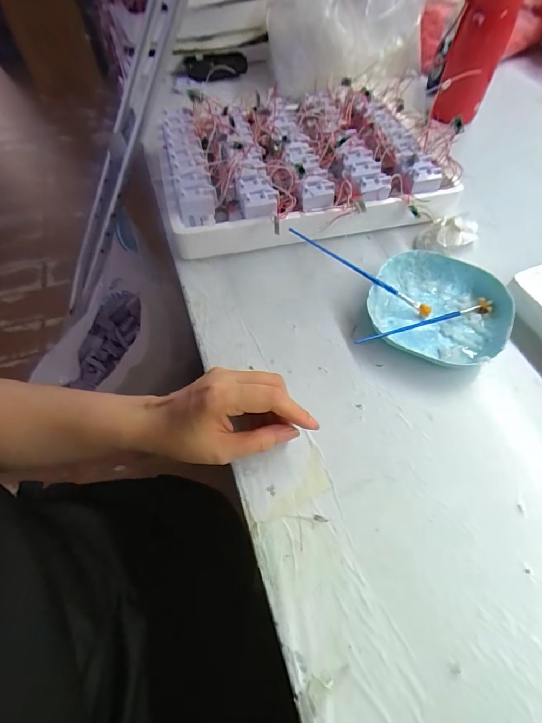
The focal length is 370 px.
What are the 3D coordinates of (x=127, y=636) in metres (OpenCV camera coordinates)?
(-0.119, 0.228, 0.306)

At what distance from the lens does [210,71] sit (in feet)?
2.215

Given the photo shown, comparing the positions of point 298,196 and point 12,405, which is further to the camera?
point 298,196

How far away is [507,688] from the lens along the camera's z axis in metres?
0.228

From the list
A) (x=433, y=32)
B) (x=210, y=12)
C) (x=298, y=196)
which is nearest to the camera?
(x=298, y=196)

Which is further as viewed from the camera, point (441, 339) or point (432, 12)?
point (432, 12)

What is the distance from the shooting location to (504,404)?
33.2 cm

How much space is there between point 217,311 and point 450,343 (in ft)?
0.781

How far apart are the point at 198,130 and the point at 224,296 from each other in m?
0.250

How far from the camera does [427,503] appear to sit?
0.285m

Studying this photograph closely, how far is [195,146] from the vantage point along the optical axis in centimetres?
46.0

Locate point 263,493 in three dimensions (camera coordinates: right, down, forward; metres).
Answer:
(-0.006, 0.103, 0.289)

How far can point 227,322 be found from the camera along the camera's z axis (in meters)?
0.382

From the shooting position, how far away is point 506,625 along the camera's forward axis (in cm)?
24.5

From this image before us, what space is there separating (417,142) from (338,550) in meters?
0.470

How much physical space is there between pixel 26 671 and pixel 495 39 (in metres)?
0.836

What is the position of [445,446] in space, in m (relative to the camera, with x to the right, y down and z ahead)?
(0.147, 0.071, 0.311)

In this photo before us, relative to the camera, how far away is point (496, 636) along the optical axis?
24.2 centimetres

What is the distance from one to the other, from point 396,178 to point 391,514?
14.37 inches

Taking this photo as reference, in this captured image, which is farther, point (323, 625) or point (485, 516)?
point (485, 516)

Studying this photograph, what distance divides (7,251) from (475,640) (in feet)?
7.020

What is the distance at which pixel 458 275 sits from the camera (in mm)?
395

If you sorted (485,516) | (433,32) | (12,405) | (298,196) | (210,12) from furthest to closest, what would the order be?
(433,32), (210,12), (298,196), (12,405), (485,516)
